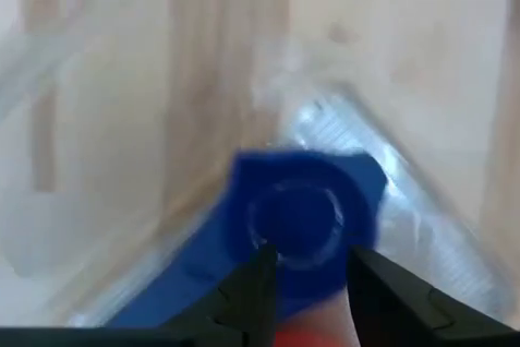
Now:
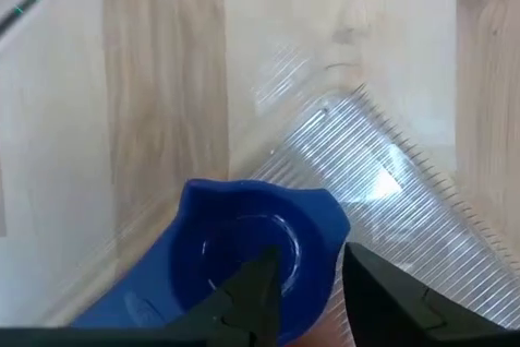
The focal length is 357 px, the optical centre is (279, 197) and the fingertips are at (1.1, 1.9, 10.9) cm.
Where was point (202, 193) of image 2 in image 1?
[252, 164]
